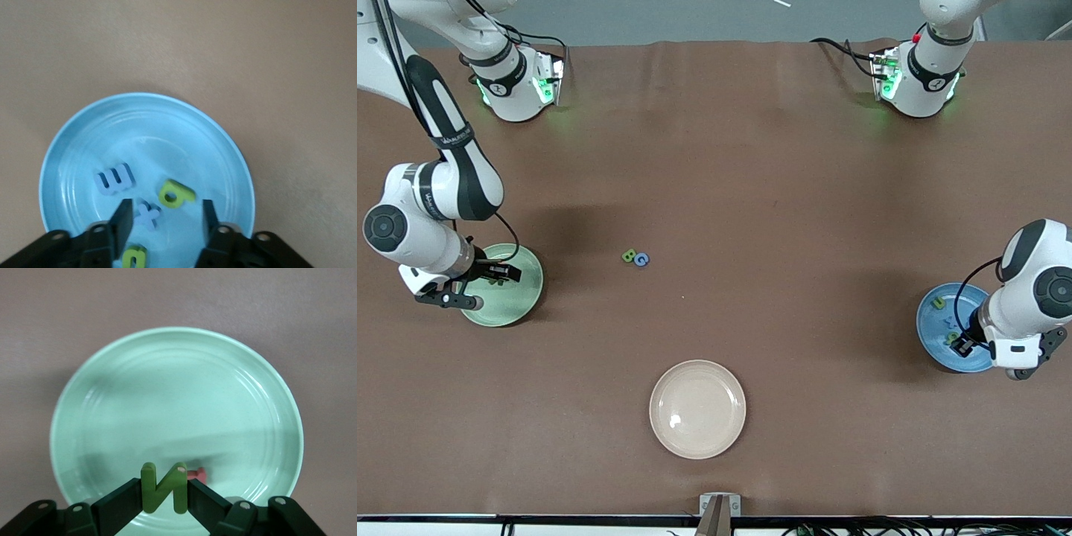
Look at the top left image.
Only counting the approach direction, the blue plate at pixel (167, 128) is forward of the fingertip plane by 1.5 in.
